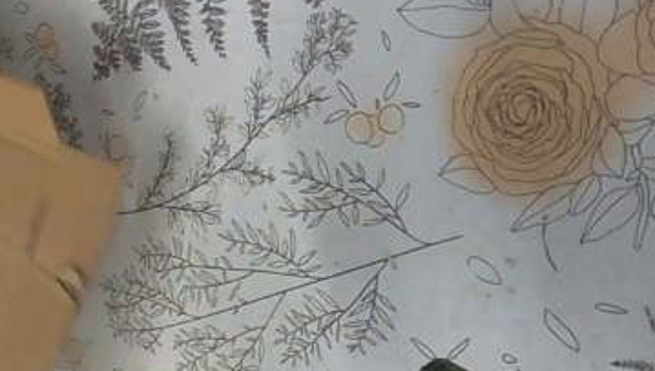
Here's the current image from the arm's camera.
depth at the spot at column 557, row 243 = 212mm
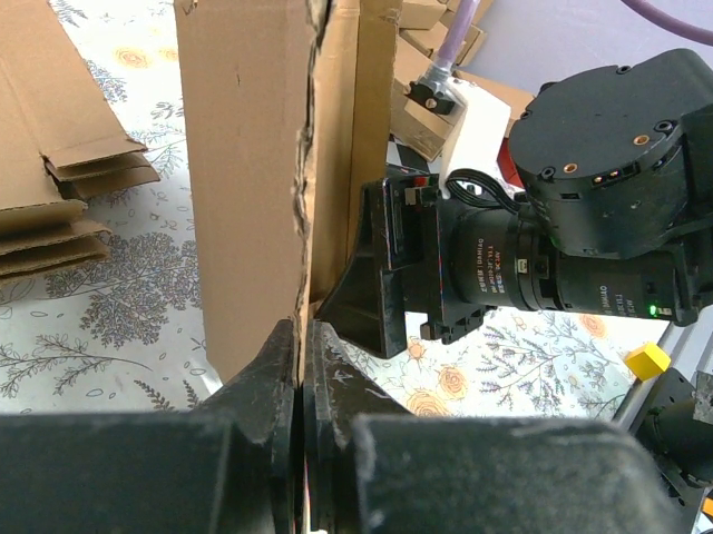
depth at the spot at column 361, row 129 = 286mm
